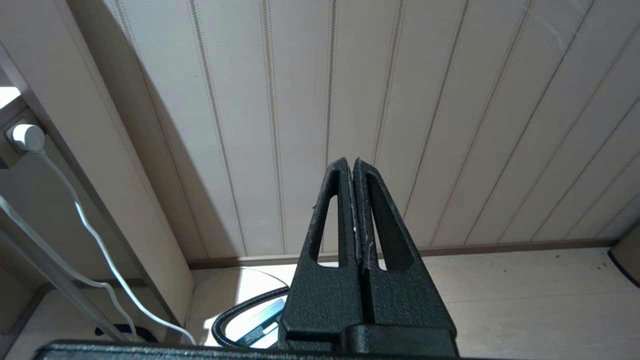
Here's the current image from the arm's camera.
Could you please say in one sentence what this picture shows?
A dark two-fingered gripper points towards a pale wall with vertical grooves, with some cables to the left.
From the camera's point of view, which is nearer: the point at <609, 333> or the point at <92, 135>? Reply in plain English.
In the comparison between the point at <609, 333> and the point at <92, 135>, the closer to the camera is the point at <92, 135>.
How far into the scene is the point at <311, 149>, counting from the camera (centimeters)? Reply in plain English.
The distance between the lens and the point at <311, 149> is 80.4 centimeters.
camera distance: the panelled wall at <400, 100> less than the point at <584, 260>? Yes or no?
yes
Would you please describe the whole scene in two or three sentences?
A gripper with two closed, tapering fingers is in the foreground, in front of a pale panelled wall that meets a light floor. On the left, white cables hang beside a pale upright panel, and one of them ends in a round white plug. A dark ribbed cable or hose curves on the floor near a bright patch of light.
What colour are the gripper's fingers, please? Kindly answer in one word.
Black
